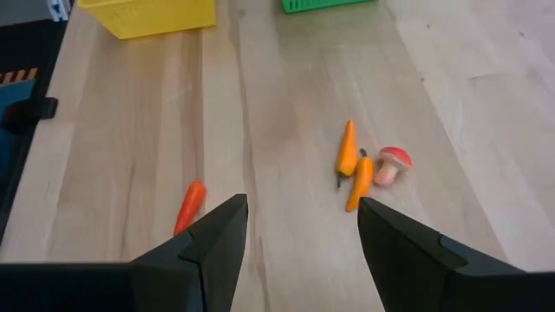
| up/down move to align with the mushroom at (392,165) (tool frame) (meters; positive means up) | -0.034 |
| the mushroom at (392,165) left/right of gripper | right |
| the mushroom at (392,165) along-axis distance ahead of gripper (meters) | 0.126 |
